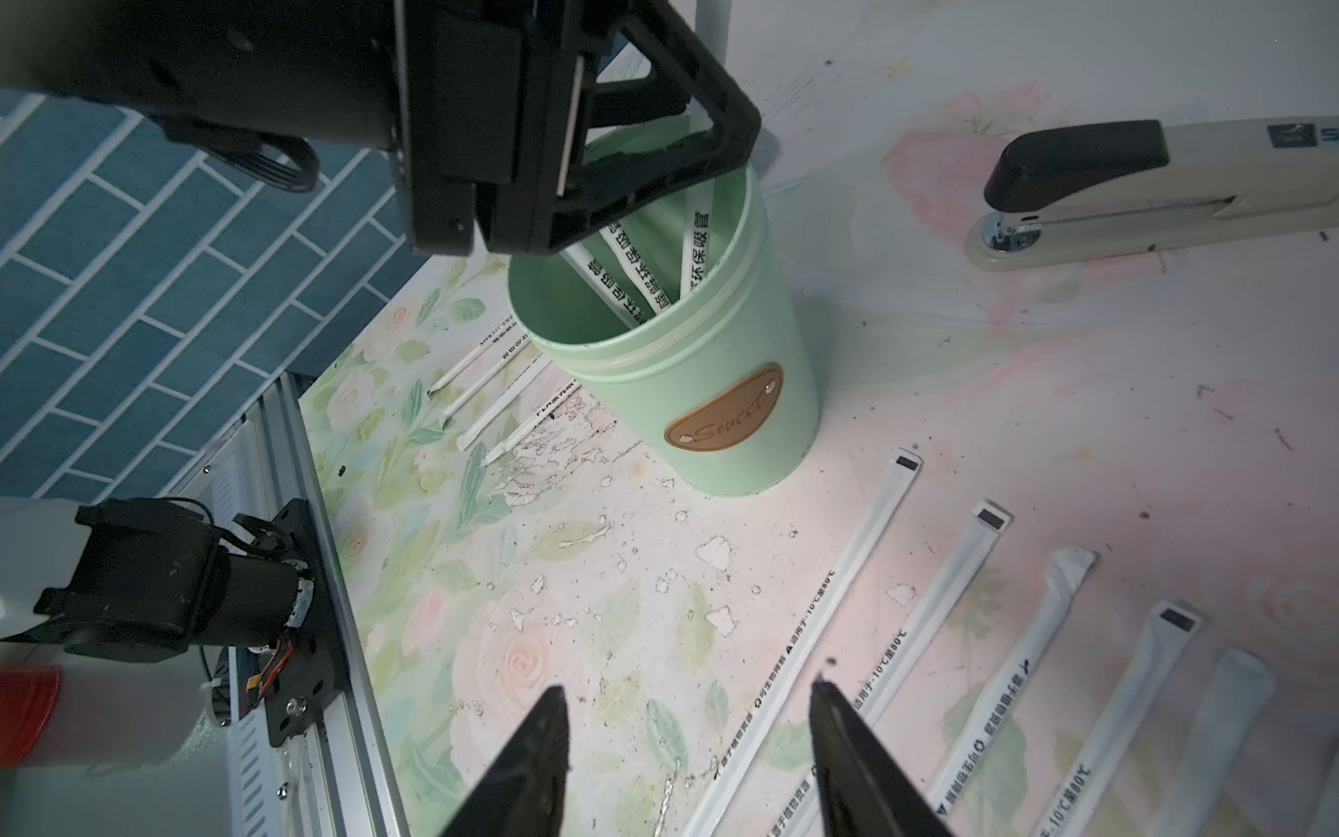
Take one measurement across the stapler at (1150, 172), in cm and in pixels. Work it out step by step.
True size ≈ 6.2 cm
Opposite edges: (1144, 121), (1160, 249)
Size in pixels = √((1160 − 1144)² + (249 − 121)²) = 129 px
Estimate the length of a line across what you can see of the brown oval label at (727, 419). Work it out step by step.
True size ≈ 5.4 cm
Opposite edges: (681, 448), (781, 386)
Size in pixels = √((781 − 681)² + (448 − 386)²) = 118 px
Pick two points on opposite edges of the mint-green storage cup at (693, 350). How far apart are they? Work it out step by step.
True size ≈ 9.5 cm
Opposite edges: (589, 389), (794, 314)
Size in pixels = √((794 − 589)² + (389 − 314)²) = 218 px
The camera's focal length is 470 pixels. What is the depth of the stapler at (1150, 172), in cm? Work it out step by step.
Distance from the camera = focal length × true size / size in pixels = 470 × 6.2 / 129 = 22.6 cm
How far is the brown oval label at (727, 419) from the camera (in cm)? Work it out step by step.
Distance from the camera = focal length × true size / size in pixels = 470 × 5.4 / 118 = 21.5 cm
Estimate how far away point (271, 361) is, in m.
0.560
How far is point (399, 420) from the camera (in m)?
0.449
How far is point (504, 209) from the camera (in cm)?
12.6
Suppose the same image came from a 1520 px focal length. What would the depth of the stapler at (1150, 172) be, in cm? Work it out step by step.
Distance from the camera = focal length × true size / size in pixels = 1520 × 6.2 / 129 = 73.1 cm
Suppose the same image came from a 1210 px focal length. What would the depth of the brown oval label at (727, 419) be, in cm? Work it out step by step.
Distance from the camera = focal length × true size / size in pixels = 1210 × 5.4 / 118 = 55.4 cm
